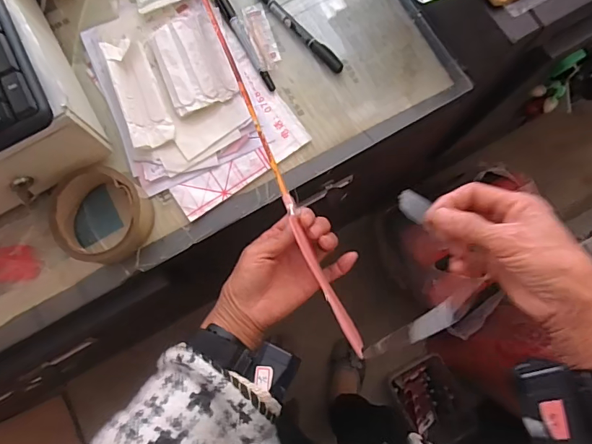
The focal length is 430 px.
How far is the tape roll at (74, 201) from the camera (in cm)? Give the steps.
Opposite edges: (50, 214), (154, 214)
Physical size ≈ 10.3 cm
Apparent size = 154 − 50 = 104 px
Depth = focal length × physical size ÷ apparent size = 430 × 10.3 ÷ 104 = 42.6 cm
